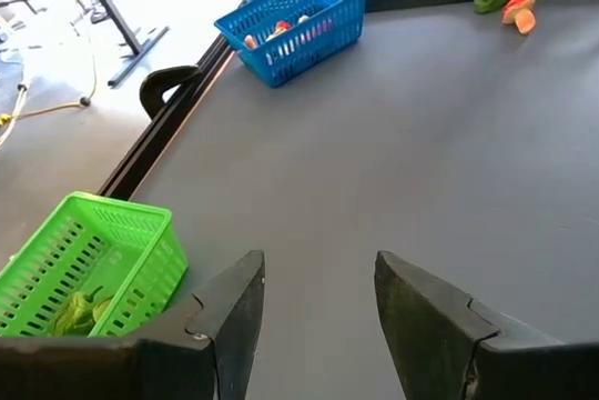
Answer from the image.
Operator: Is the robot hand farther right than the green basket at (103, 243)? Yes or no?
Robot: yes
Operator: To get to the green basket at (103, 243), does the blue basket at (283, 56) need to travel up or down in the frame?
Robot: down
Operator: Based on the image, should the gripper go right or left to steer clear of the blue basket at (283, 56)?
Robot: right
